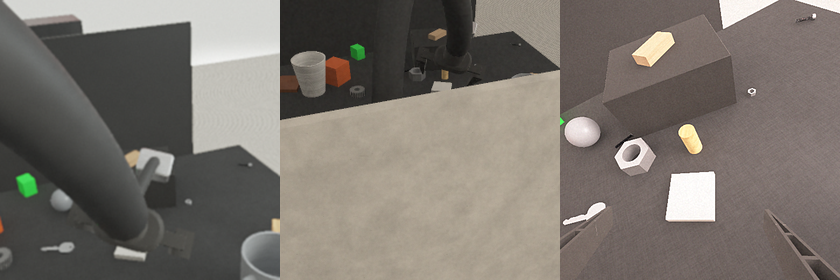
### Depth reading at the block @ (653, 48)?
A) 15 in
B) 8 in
B)

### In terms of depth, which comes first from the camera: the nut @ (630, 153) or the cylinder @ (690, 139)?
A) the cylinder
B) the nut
A)

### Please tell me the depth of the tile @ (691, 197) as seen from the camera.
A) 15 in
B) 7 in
B)

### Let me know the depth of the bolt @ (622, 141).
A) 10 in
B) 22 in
A)

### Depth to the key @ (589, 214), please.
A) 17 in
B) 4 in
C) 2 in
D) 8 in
D)

